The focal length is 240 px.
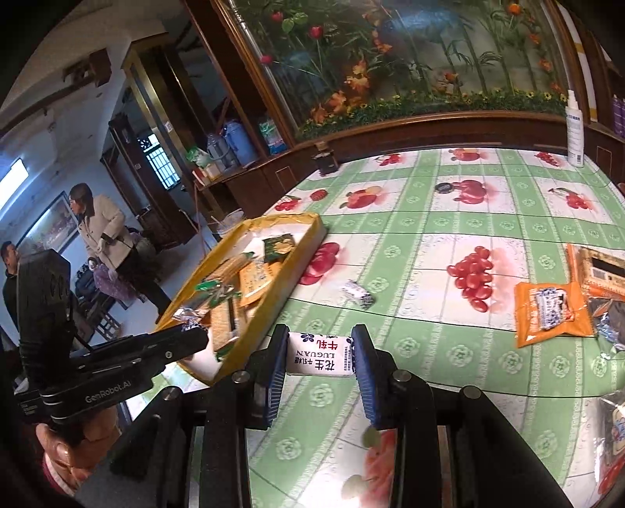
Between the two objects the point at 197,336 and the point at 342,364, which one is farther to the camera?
the point at 197,336

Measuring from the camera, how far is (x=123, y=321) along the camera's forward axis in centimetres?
236.3

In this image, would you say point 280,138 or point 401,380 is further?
point 280,138

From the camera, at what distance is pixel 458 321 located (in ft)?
0.627

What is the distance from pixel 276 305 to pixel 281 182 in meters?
1.409

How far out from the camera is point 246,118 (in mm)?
1365

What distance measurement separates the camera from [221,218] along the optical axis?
2150 millimetres

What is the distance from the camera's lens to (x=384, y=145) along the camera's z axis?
1138 mm

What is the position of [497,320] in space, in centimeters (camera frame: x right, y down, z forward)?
(16.1, 4.6, 17.1)

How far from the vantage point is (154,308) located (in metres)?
2.206

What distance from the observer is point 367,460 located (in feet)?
0.444

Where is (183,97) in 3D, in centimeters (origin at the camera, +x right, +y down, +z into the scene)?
(-125.9, -159.8, 155.0)

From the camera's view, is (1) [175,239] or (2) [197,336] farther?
(1) [175,239]

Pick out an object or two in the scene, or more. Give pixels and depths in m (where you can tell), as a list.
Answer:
- tray [300, 250]: 0.327 m
- orange snack packet [549, 312]
- like white candy [319, 355]: 0.118 m

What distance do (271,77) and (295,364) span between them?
5.400 feet

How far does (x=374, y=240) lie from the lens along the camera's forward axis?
33.0 centimetres

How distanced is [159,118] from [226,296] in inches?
91.09

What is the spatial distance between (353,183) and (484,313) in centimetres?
41.7
